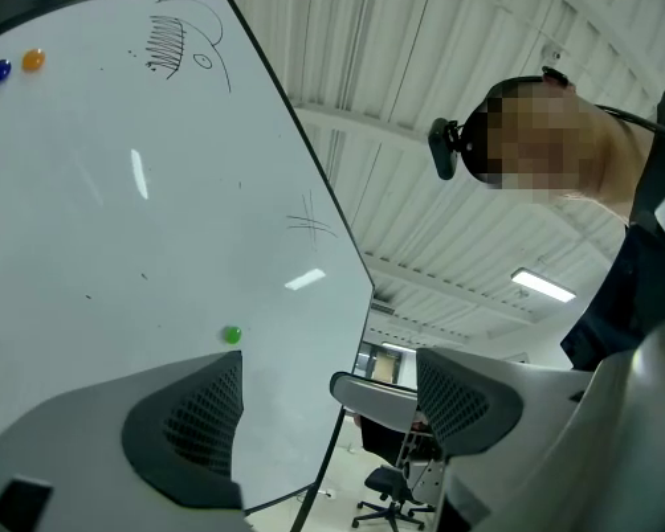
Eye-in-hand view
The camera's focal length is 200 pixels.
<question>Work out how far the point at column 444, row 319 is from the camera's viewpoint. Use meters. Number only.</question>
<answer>4.11</answer>
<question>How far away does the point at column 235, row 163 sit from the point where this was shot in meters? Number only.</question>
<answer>0.32</answer>
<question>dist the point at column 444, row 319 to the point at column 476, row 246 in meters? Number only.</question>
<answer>2.51</answer>
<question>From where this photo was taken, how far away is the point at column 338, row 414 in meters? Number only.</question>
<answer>0.73</answer>
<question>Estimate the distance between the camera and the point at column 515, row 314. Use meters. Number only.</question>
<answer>2.96</answer>
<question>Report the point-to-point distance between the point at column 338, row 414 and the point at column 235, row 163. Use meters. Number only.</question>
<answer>0.93</answer>
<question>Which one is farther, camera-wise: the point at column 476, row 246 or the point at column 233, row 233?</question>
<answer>point at column 476, row 246</answer>
